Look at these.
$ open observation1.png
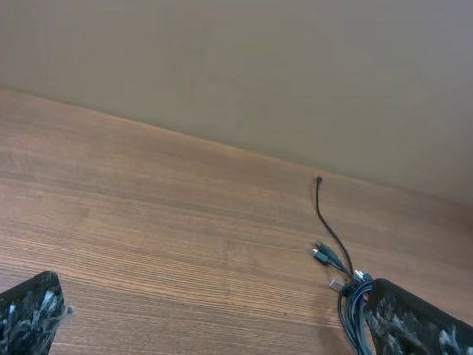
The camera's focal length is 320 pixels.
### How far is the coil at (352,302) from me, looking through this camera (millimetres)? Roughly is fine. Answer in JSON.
{"result_mm": 328}

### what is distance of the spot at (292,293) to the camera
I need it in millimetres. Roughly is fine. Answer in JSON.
{"result_mm": 346}

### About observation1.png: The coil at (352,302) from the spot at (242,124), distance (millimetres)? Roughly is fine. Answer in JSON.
{"result_mm": 393}

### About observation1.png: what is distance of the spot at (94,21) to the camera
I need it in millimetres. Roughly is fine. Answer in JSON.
{"result_mm": 511}

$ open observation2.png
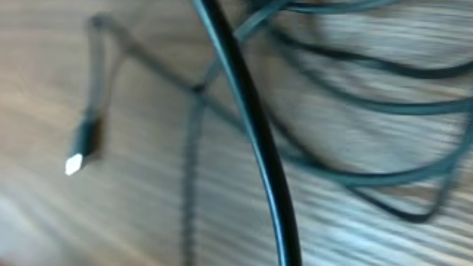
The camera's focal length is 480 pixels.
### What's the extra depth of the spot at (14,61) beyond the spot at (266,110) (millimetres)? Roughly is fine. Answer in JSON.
{"result_mm": 175}

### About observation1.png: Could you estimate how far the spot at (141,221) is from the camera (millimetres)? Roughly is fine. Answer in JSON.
{"result_mm": 365}

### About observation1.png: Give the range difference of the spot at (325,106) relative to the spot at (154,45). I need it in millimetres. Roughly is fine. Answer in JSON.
{"result_mm": 84}

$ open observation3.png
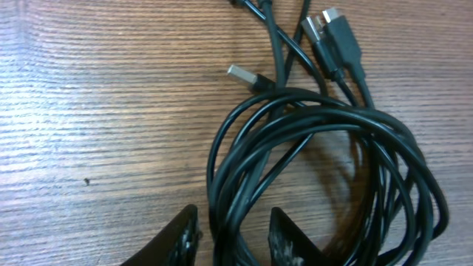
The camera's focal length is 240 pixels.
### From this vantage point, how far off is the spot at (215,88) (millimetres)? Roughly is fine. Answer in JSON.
{"result_mm": 120}

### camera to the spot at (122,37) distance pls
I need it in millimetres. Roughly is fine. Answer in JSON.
{"result_mm": 112}

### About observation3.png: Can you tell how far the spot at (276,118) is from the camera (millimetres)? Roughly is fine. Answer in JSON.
{"result_mm": 97}

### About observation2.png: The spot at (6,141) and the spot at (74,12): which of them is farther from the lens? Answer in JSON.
{"result": "spot at (6,141)"}

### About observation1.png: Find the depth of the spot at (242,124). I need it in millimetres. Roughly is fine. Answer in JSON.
{"result_mm": 629}

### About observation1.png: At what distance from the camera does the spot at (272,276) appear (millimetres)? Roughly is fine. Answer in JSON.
{"result_mm": 359}

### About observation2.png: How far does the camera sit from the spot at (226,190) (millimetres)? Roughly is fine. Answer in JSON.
{"result_mm": 245}

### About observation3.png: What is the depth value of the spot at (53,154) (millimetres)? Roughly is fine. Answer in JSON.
{"result_mm": 106}

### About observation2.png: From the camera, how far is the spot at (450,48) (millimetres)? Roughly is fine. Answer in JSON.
{"result_mm": 148}

